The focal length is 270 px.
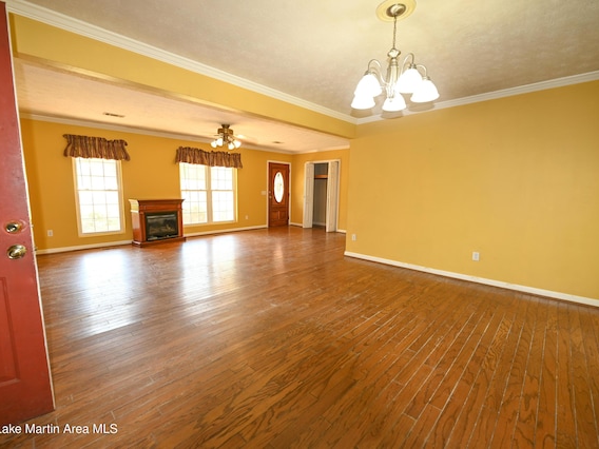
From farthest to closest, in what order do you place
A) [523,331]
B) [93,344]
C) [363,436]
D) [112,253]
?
[112,253] → [523,331] → [93,344] → [363,436]

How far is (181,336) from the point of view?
2323 millimetres

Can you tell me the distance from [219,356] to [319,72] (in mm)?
2870

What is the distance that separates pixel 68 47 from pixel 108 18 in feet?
1.27

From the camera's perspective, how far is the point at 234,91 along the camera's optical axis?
3.00 meters

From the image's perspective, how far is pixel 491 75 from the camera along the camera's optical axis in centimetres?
298

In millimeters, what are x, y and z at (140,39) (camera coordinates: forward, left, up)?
(2239, 1359, 1578)

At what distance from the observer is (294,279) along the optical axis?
150 inches

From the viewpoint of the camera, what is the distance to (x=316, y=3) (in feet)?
5.92

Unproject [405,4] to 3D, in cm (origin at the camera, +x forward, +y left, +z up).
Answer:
(178, -69, 144)

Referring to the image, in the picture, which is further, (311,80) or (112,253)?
(112,253)

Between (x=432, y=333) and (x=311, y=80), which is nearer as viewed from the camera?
(x=432, y=333)

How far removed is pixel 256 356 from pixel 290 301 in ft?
3.42

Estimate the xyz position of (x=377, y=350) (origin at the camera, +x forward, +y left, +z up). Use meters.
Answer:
(2.23, -0.63, -1.04)

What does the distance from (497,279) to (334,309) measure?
7.92ft

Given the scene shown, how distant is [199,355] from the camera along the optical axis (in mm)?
2077

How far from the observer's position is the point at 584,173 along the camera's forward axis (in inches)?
122

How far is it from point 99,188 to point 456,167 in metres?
6.56

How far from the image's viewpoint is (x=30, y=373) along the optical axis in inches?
57.9

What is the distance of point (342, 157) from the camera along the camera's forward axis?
25.2 feet

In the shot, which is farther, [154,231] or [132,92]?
[154,231]

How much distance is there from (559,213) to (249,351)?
12.5 ft

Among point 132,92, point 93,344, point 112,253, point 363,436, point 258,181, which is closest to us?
point 363,436
